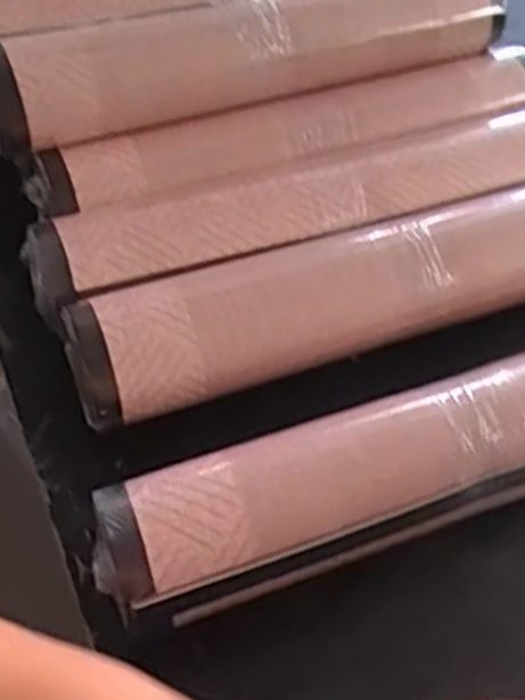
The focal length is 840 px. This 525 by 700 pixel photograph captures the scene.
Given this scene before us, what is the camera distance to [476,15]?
780 mm

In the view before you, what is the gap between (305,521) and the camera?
0.503 meters

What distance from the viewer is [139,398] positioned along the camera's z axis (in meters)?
0.581

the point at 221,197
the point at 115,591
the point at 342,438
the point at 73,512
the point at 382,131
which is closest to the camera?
the point at 115,591

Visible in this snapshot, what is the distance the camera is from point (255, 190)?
662mm

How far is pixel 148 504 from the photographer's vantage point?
0.493 metres

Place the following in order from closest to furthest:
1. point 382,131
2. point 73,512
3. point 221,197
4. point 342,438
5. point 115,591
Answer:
point 115,591 → point 342,438 → point 73,512 → point 221,197 → point 382,131

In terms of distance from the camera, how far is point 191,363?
0.582 m

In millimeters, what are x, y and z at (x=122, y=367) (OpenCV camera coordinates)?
(-95, 11, 571)

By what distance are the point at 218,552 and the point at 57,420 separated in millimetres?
195

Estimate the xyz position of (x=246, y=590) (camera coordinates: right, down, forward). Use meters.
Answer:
(-0.009, 0.139, 0.502)

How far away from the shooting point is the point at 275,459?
51.7 cm

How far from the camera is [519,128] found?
752 mm

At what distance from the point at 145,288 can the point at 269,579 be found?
226 mm

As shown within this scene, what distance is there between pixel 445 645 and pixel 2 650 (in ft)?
1.112

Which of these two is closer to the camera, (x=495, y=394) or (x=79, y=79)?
(x=495, y=394)

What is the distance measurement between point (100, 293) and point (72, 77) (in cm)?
18.9

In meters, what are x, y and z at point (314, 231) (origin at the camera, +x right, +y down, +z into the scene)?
(0.042, -0.095, 0.670)

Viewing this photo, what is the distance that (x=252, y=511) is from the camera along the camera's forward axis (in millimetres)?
497

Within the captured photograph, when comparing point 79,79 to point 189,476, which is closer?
point 189,476

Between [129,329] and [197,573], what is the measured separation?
6.89 inches

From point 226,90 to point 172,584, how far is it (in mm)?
430
